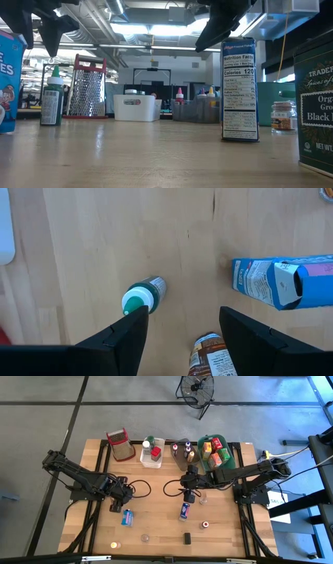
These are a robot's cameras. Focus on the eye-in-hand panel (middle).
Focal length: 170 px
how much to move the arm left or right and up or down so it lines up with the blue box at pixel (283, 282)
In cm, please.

right 6.2 cm and up 2.0 cm

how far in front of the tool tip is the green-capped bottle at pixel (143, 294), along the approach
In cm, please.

4.1 cm

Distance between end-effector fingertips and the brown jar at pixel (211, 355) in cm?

11.8 cm

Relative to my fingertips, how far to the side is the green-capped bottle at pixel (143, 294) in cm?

left 3.2 cm

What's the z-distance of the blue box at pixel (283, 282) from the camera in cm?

10.4 cm

